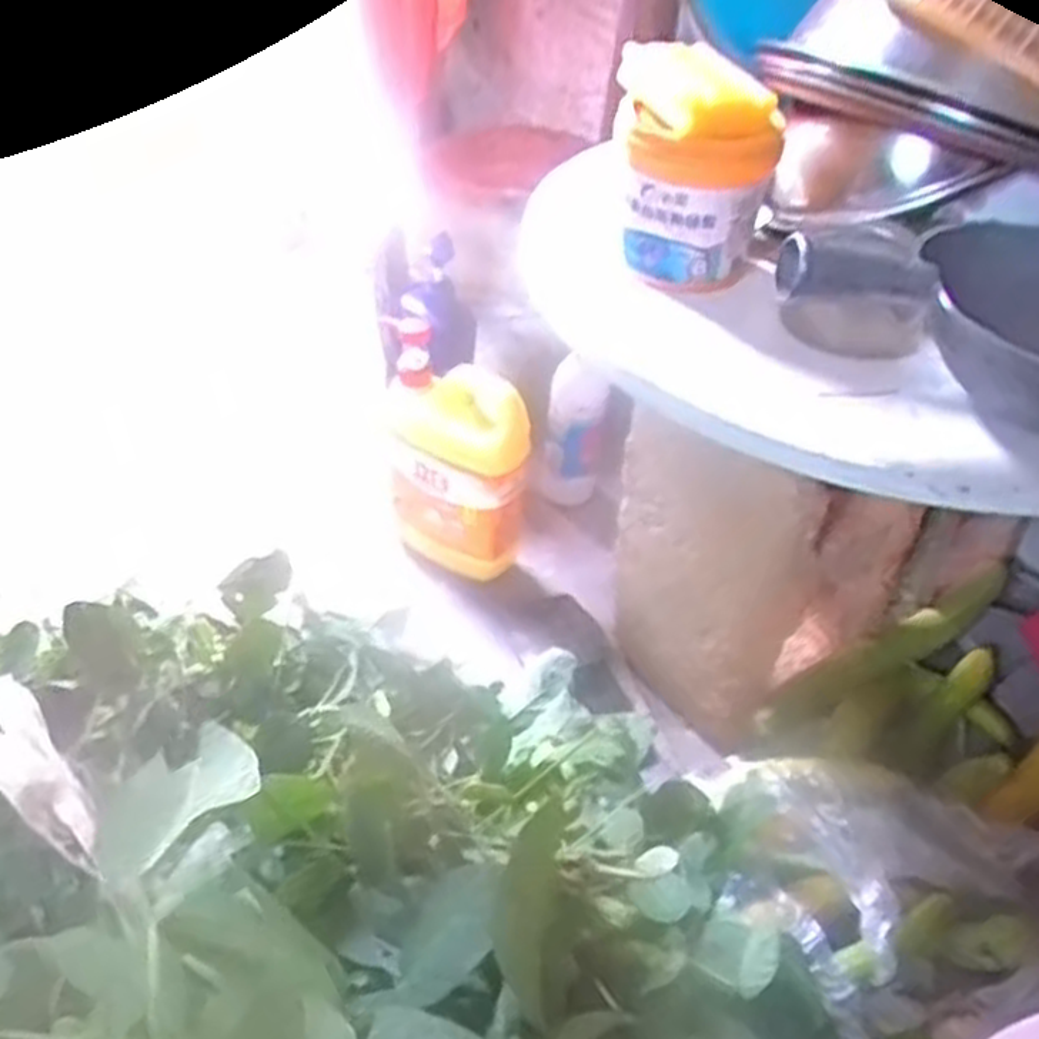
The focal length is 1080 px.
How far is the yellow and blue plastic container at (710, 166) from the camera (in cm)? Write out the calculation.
Edges: (699, 42), (699, 290)
Actual size ≈ 19.0 cm
Size in the image = 290 - 42 = 248 px
Distance from the camera = focal length × actual size / size in the image = 1080 × 19.0 / 248 = 82.7 cm
